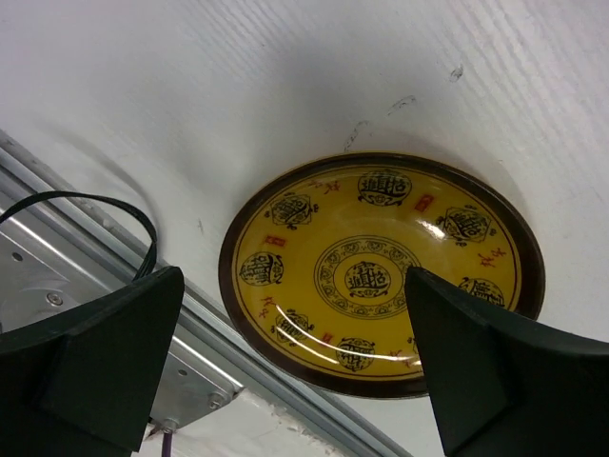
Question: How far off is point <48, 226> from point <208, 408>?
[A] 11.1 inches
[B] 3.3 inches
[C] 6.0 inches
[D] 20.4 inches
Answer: C

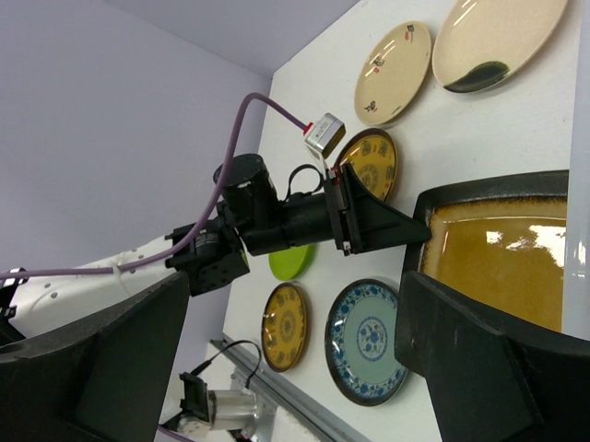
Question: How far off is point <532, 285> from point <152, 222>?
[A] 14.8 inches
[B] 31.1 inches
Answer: B

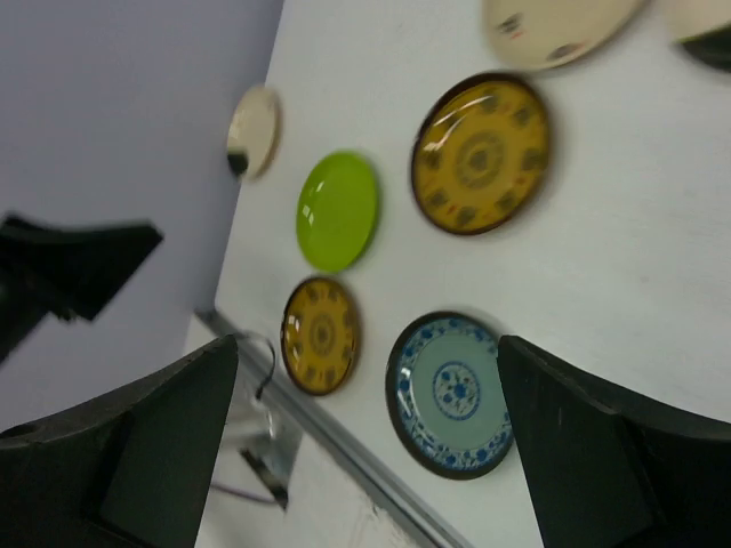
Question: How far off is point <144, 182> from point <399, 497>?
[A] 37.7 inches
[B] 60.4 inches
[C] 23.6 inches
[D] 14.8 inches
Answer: C

